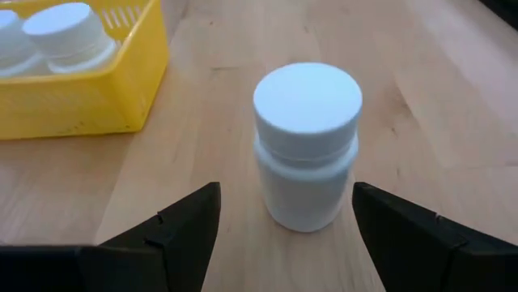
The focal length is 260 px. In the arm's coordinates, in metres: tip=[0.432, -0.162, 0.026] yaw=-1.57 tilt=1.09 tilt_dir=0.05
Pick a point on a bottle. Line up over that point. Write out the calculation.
Bottle: at (308, 93)
Going straight down, the gripper lands at: (285, 192)
Gap right in the picture ≈ 0.010 m
Gap up in the picture ≈ 0.015 m
Picture right, in the arm's axes = (cos(yaw), sin(yaw)) = (cos(-1.57), sin(-1.57)) = (0.001, -1.000)
Picture up, in the arm's axes = (-sin(yaw), cos(yaw)) = (1.000, 0.001)
Move = gap right × picture right + gap up × picture up = 0.010 × (0.001, -1.000) + 0.015 × (1.000, 0.001) = (0.015, -0.010) m
Goal = tip + move = (0.432, -0.162) + (0.015, -0.010) = (0.447, -0.172) m
Distance to move = √(0.015² + (-0.010)²) = 0.018 m
Already lined up (within 0.02 m)? 0.018 < 0.02, so yes
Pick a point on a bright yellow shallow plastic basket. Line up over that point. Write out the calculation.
Bright yellow shallow plastic basket: at (95, 101)
Going straight down, the gripper lands at: (285, 192)
Gap right in the picture ≈ -0.106 m
Gap up in the picture ≈ 0.061 m
Picture right, in the arm's axes = (cos(yaw), sin(yaw)) = (cos(-1.57), sin(-1.57)) = (0.001, -1.000)
Picture up, in the arm's axes = (-sin(yaw), cos(yaw)) = (1.000, 0.001)
Move = gap right × picture right + gap up × picture up = -0.106 × (0.001, -1.000) + 0.061 × (1.000, 0.001) = (0.061, 0.106) m
Goal = tip + move = (0.432, -0.162) + (0.061, 0.106) = (0.493, -0.056) m
Distance to move = √(0.061² + 0.106²) = 0.122 m
Already lined up (within 0.02 m)? 0.122 ≥ 0.02, so no
